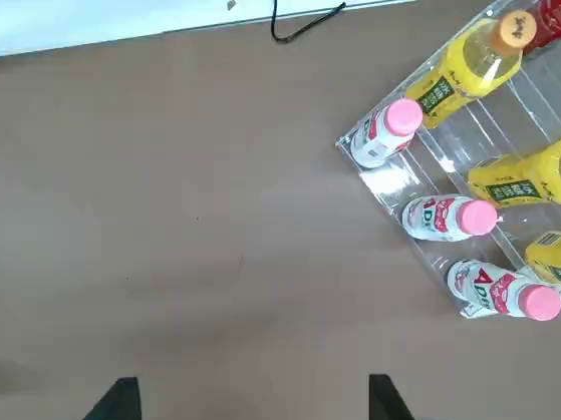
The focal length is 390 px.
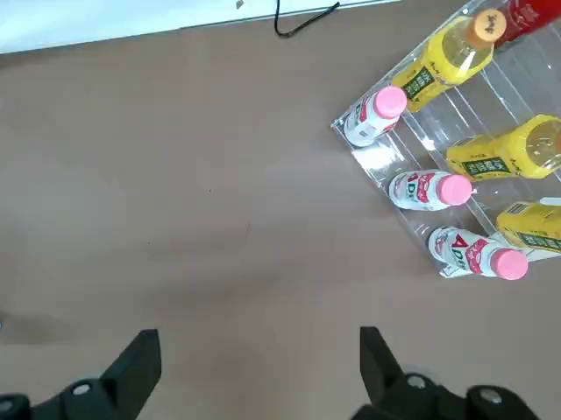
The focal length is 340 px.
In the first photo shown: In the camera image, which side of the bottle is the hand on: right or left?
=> left
